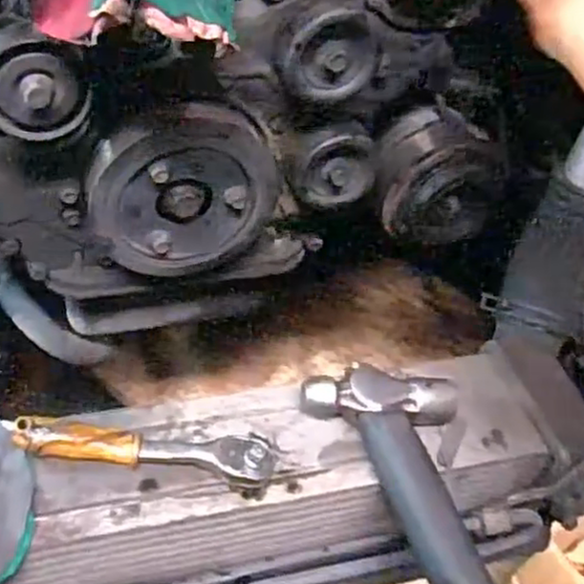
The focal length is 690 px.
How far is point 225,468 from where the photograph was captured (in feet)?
1.585

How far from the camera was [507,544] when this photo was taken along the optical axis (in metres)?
0.590

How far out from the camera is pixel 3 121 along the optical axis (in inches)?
17.42

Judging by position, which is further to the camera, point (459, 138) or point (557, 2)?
point (459, 138)

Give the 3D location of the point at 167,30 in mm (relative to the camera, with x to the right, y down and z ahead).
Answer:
(-68, -145, 363)

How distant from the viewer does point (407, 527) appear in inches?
18.82

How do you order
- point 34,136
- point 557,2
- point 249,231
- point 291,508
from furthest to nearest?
point 249,231, point 291,508, point 34,136, point 557,2

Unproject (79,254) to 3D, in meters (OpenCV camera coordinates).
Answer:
(-0.188, -0.033, 0.590)

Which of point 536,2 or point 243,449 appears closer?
point 536,2

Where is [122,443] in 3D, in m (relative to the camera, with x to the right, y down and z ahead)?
(-0.118, 0.103, 0.475)

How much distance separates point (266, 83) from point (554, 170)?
0.272m

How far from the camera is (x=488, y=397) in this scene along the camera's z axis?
579 mm

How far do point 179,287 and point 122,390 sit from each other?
35.6cm

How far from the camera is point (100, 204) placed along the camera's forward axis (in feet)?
1.669

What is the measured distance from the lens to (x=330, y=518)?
1.714 feet

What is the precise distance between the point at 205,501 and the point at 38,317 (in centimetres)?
29.5

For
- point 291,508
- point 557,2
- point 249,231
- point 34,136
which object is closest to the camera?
point 557,2

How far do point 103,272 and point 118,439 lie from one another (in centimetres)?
18.1

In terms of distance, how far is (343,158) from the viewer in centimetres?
57.0

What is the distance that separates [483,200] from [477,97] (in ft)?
0.302

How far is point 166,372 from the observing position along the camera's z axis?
39.15 inches

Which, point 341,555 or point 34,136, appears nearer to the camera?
point 34,136

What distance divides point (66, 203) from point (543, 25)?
0.361m
